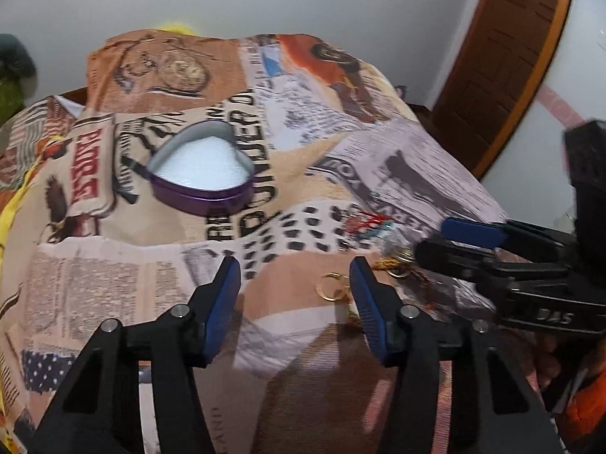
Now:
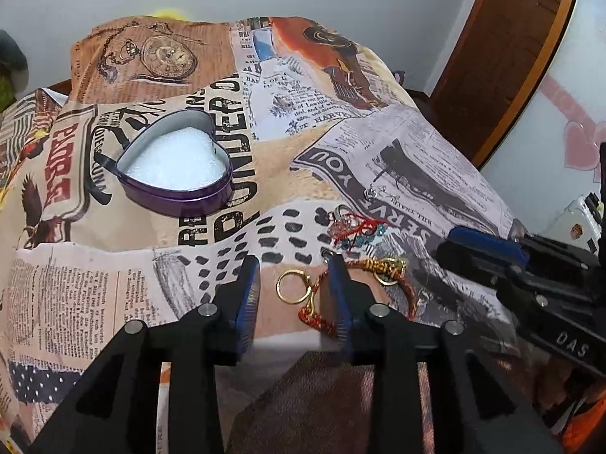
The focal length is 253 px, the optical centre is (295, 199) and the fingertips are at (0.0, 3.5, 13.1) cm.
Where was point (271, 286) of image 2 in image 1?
[297, 269]
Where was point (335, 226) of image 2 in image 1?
[348, 221]
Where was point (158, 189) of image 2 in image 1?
[187, 189]
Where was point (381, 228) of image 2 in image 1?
[387, 224]
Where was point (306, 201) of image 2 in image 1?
[322, 201]
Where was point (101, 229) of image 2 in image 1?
[129, 226]
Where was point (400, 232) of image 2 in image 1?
[404, 227]
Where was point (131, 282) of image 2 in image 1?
[161, 272]
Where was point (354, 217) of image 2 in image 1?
[364, 214]
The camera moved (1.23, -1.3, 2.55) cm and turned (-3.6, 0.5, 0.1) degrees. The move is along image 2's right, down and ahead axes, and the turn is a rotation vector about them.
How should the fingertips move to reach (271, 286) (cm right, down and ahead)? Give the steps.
Match in image 1: (297, 269)
Lens distortion: small
Corrected for the turn = (297, 269) rotated by (3.6, -0.5, -0.1) degrees = (295, 252)
Parallax in y = 252 - 286 = -34 px
Pixels from centre = 252 - 199 = 53 px
Depth = (focal length · move down - pixels from centre · move ahead) / parallax = (253 · (-1.3) - 53 · 2.55) / (-34) = (-328.9 - 135.15) / (-34) = -464.05 / (-34) = 13.6 cm
Right of the camera ≈ -1.3 cm
Down from the camera ≈ 4.9 cm
Offset = (right, down, depth) - fingertips = (-1.3, 4.9, 13.6) - (0.0, 3.5, 13.1) = (-1.3, 1.4, 0.5) cm
Between the fingers? maybe
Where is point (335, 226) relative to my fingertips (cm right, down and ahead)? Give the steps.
Match in image 1: (348, 221)
Lens distortion: small
Corrected for the turn = (348, 221) rotated by (3.6, -0.5, -0.1) degrees = (346, 205)
Parallax in y = 205 - 226 = -21 px
Pixels from centre = 205 - 199 = 6 px
Depth = (focal length · move down - pixels from centre · move ahead) / parallax = (253 · (-1.3) - 6 · 2.55) / (-21) = (-328.9 - 15.3) / (-21) = -344.2 / (-21) = 16.4 cm
Right of the camera = (x - centre x) · depth / focal length = (335 - 295) · 16.4 / 253 = 2.6 cm
Down from the camera = (y - centre y) · depth / focal length = (226 - 199) · 16.4 / 253 = 1.8 cm
Offset = (right, down, depth) - fingertips = (2.6, 1.8, 16.4) - (0.0, 3.5, 13.1) = (2.6, -1.7, 3.3) cm
Between the fingers? no
